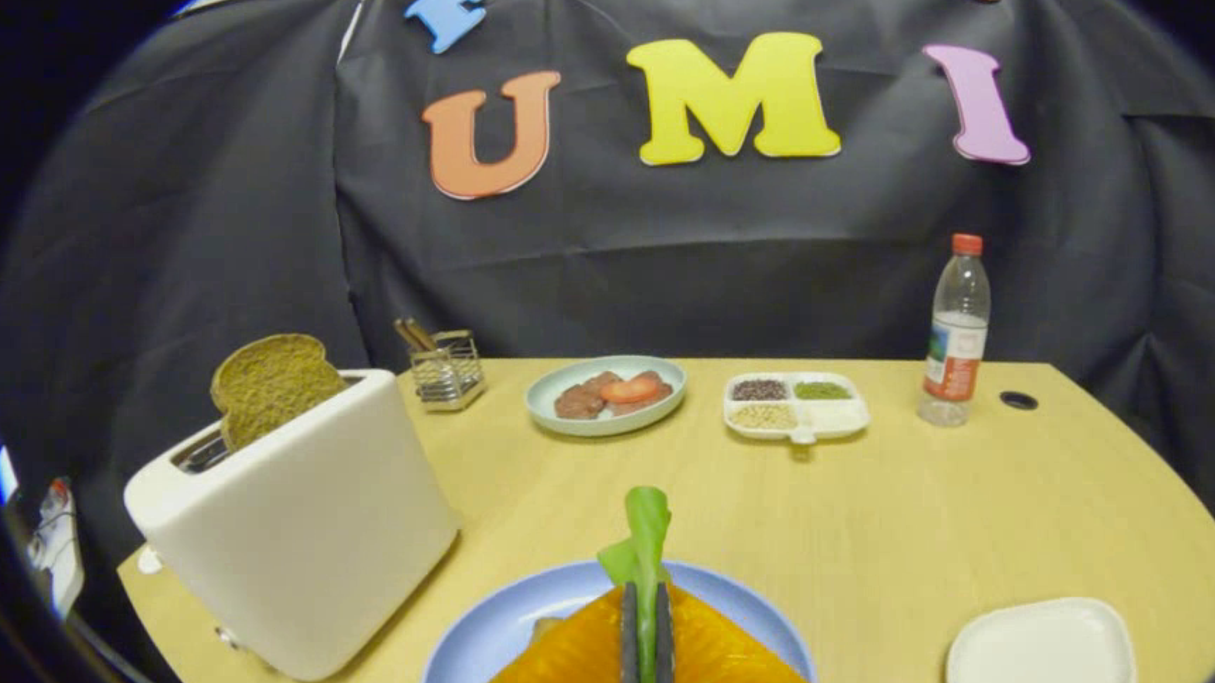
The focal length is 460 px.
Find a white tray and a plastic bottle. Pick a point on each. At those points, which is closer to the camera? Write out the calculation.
White tray: pixel (831, 419), depth ~ 47.5 cm
Plastic bottle: pixel (964, 292), depth ~ 39.4 cm
Depths: 39.4 < 47.5
Closer: plastic bottle
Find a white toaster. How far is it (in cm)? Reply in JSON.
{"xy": [298, 525], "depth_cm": 17.8}
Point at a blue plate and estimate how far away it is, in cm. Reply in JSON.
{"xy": [487, 638], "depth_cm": 22.3}
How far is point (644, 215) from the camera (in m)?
0.767
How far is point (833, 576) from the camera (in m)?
0.278
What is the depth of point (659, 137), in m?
0.704
